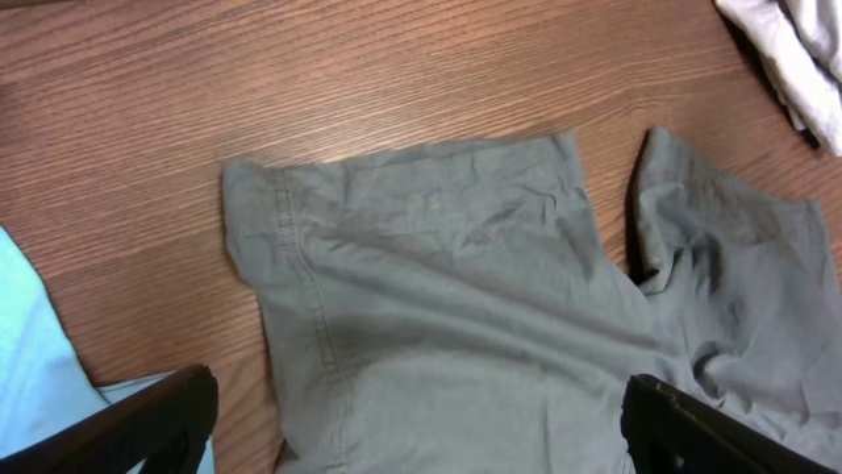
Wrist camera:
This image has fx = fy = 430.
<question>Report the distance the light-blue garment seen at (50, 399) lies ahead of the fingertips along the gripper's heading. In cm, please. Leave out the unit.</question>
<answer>10.9</answer>
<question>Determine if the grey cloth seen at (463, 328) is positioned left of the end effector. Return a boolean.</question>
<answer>False</answer>
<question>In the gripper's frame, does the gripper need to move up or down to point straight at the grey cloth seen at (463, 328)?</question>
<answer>down</answer>
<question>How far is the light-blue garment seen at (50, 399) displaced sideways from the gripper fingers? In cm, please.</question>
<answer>21.7 left</answer>
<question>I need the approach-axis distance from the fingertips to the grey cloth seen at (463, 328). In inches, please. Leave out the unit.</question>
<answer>7.7</answer>
